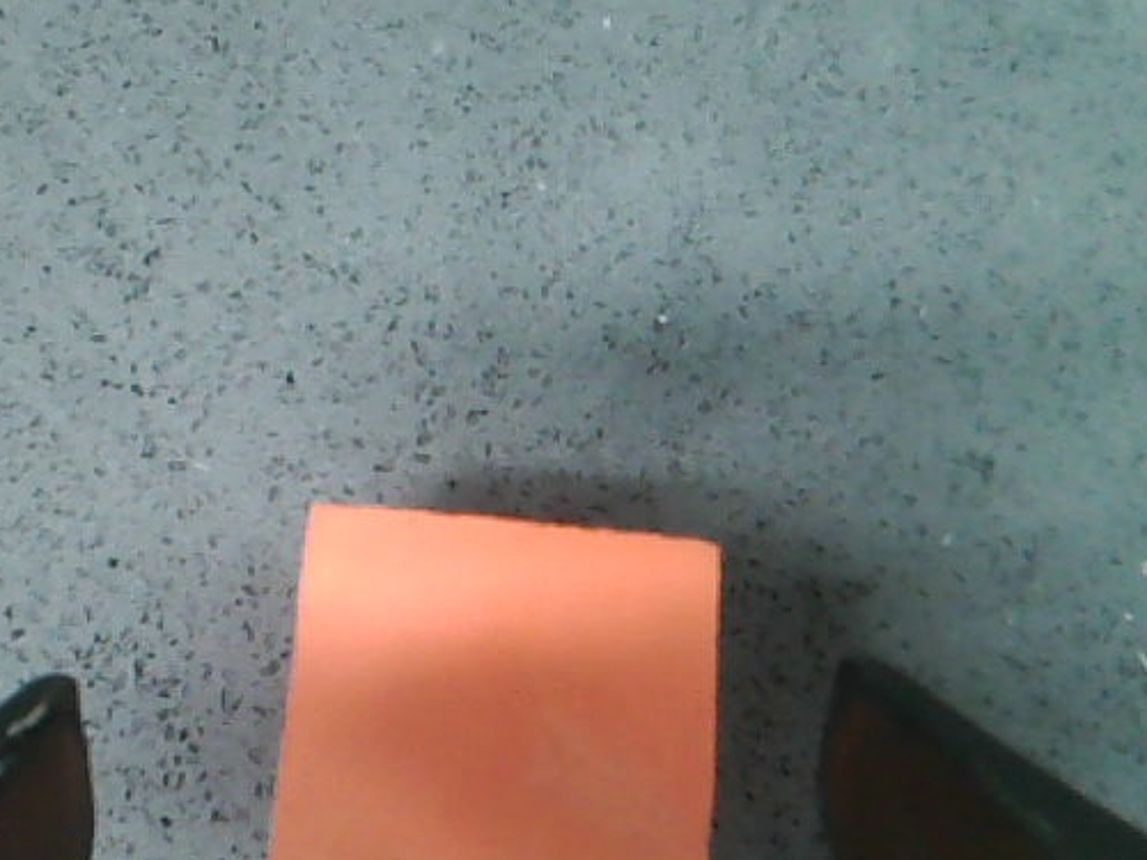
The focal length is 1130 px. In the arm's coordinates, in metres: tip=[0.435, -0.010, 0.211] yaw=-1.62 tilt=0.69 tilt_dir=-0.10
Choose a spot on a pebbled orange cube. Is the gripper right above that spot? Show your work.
Pebbled orange cube: at (498, 767)
Spot straight below the gripper: (469, 771)
Offset right in the picture ≈ 0.004 m
Offset up in the picture ≈ 0.000 m
Picture right, in the arm's axes = (cos(yaw), sin(yaw)) = (cos(-1.62), sin(-1.62)) = (-0.049, -0.999)
Picture up, in the arm's axes = (-sin(yaw), cos(yaw)) = (0.999, -0.049)
Move = offset right · picture right + offset up · picture up = 0.004 · (-0.049, -0.999) + 0.000 · (0.999, -0.049) = (0.000, -0.004) m
Goal = tip + move = (0.435, -0.010) + (0.000, -0.004) = (0.435, -0.014) m
Length of the move = √(0.000² + (-0.004)²) = 0.004 m
Lined up (within 0.02 m)? 0.004 < 0.02, so yes
